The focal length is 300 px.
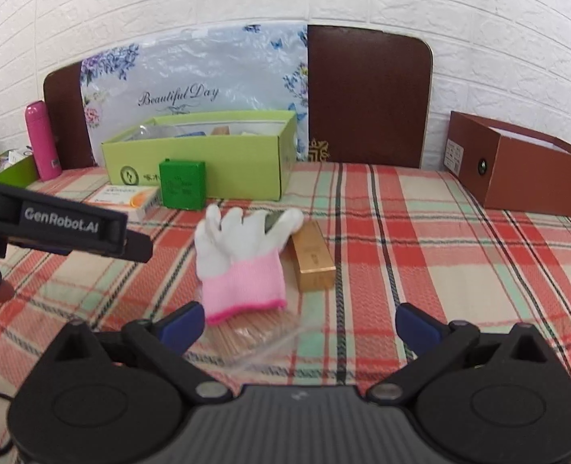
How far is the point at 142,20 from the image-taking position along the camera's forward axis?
16.70 inches

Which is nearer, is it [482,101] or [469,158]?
[469,158]

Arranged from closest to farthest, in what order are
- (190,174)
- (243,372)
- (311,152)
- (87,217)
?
1. (87,217)
2. (243,372)
3. (190,174)
4. (311,152)

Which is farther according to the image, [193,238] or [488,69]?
[488,69]

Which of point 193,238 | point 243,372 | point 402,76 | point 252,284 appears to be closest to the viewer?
point 243,372

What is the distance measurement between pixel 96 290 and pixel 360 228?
0.947 feet

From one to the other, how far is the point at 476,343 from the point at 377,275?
194 millimetres

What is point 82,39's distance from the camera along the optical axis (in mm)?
442

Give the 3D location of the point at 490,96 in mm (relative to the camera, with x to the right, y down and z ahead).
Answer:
(382, -257, 423)

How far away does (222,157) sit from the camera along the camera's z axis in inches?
14.05

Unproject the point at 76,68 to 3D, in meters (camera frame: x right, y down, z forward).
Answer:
(-0.463, -0.355, 0.462)

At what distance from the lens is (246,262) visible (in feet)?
0.804

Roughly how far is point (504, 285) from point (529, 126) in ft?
1.425

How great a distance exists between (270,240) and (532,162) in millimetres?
370

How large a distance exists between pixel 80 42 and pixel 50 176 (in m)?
0.323

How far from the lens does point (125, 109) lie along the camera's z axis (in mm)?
501

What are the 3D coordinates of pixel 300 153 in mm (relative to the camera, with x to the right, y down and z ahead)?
(26, -138, 516)

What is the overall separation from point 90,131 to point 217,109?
0.317 metres

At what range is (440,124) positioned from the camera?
1.543 feet

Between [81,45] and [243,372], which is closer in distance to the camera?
[243,372]

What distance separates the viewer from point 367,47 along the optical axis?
0.406 metres

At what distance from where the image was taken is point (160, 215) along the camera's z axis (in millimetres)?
365

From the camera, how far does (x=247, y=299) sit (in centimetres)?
21.2
